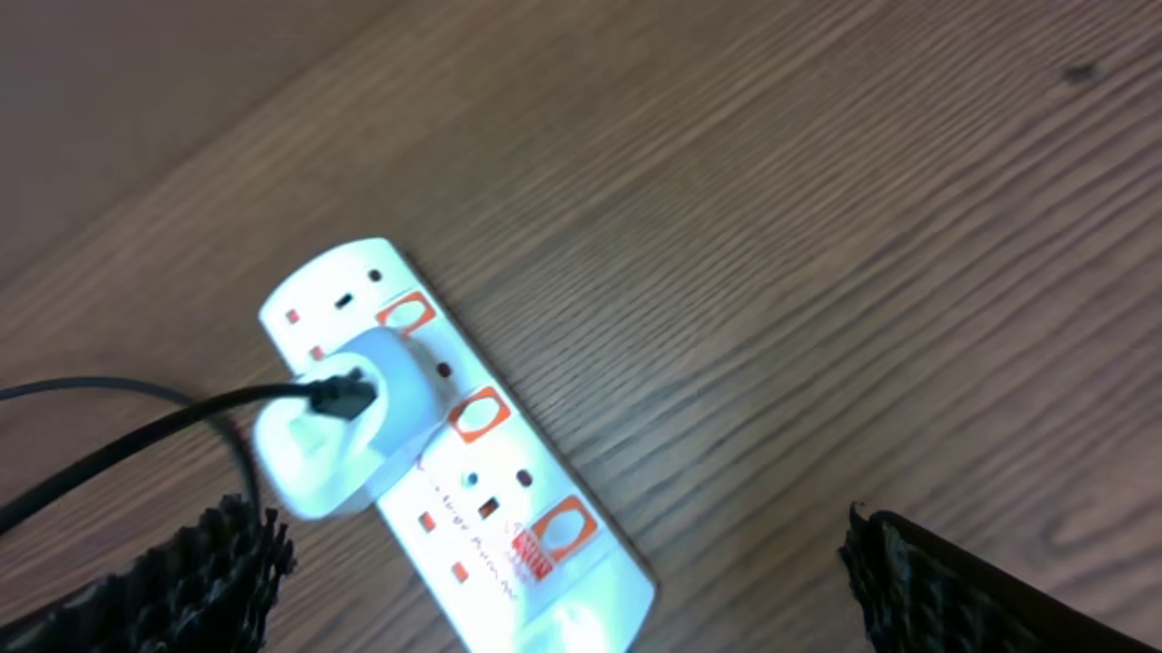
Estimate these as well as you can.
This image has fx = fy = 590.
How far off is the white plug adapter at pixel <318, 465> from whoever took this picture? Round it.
Depth: 0.20 meters.
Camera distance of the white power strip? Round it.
Somewhere near 0.21 meters.
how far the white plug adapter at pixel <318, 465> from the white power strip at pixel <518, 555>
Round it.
About 0.08 meters.
